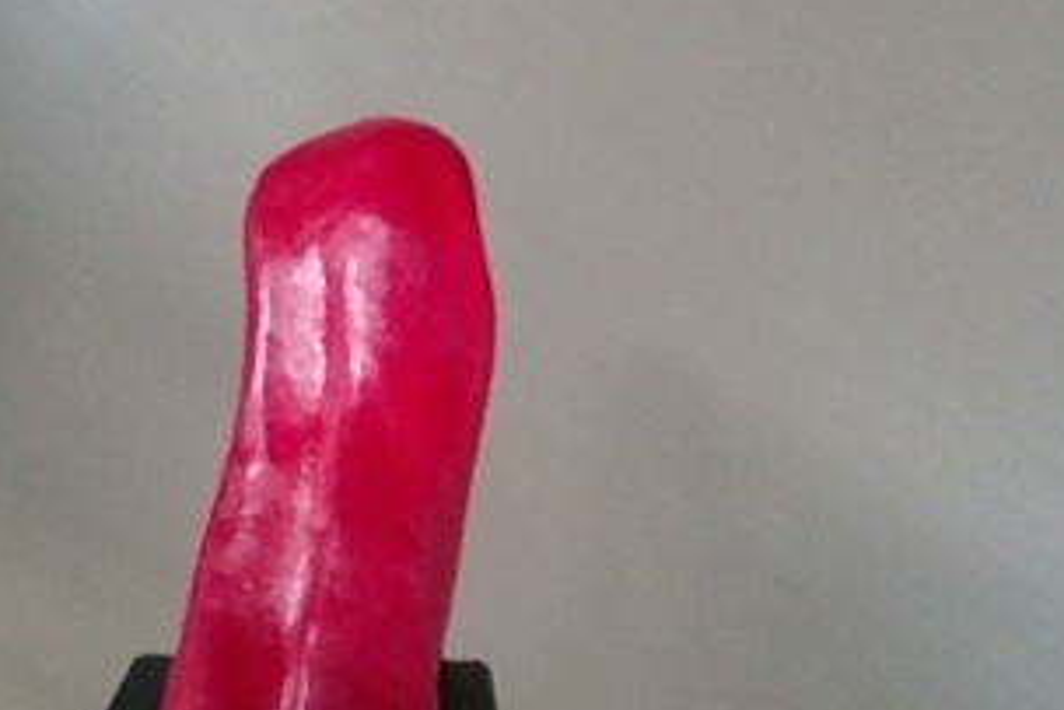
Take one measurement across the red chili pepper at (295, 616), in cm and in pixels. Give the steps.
Physical span: about 2.5 cm
Opposite edges: (188, 600), (443, 640)
Span in the image = sqrt((443 - 188)^2 + (640 - 600)^2) = 258 px
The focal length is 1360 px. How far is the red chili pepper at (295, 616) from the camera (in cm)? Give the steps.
Depth = focal length * physical span / span in the image = 1360 * 2.5 / 258 = 13.2 cm
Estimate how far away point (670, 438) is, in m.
0.347
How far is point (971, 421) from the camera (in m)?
0.337
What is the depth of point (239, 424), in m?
0.139
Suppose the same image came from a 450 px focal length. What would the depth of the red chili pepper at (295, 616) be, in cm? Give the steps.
Depth = focal length * physical span / span in the image = 450 * 2.5 / 258 = 4.4 cm
